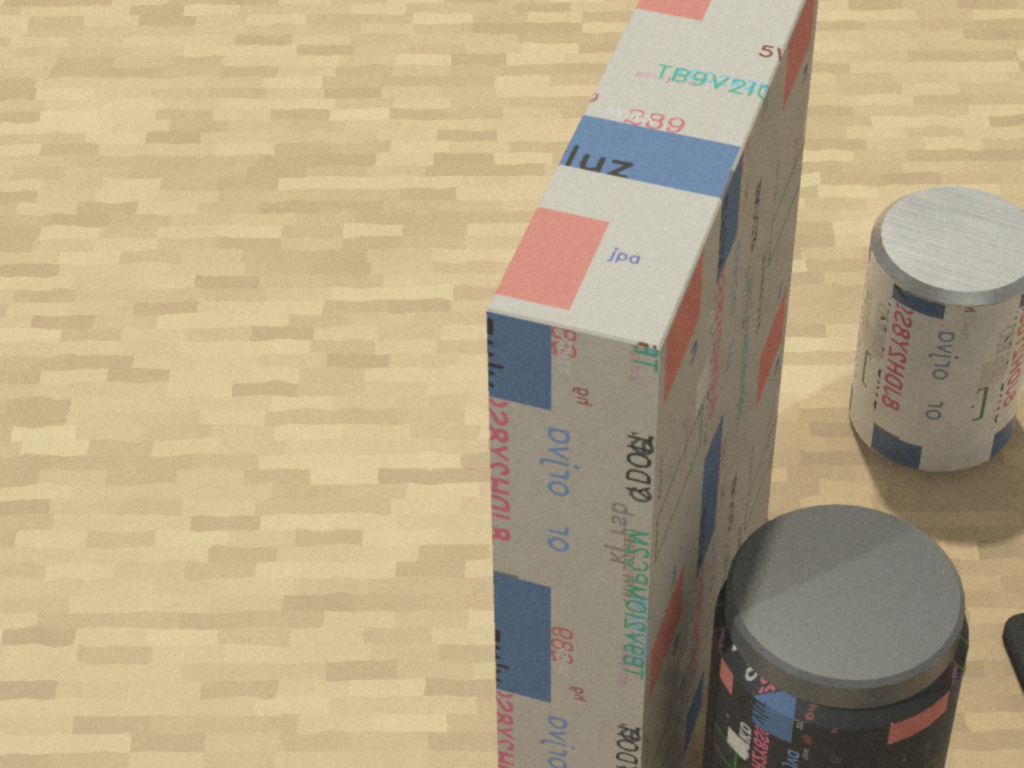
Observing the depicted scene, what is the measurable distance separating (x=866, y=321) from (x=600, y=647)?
0.28m

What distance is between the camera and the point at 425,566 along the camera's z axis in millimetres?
1026

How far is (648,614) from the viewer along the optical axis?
0.79 meters

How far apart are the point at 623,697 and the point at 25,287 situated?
1.490 feet

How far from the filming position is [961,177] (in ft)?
3.94

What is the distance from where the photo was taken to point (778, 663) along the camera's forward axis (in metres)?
0.80

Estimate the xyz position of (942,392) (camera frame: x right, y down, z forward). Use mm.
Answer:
(183, 4, 1019)

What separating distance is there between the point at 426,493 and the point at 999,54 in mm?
428

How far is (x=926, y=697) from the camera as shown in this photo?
2.657 ft

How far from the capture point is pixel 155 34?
50.75 inches

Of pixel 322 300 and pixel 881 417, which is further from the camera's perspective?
pixel 322 300

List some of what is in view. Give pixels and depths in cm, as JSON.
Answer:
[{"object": "can", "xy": [941, 330], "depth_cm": 99.4}]

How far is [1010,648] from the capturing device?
983mm

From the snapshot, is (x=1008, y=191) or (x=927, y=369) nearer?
(x=927, y=369)

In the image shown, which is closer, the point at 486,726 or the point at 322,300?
the point at 486,726

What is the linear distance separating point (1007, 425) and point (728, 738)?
0.27 metres

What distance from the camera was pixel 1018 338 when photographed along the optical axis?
1009mm

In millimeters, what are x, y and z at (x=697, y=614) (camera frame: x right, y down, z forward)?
(70, 87, 899)
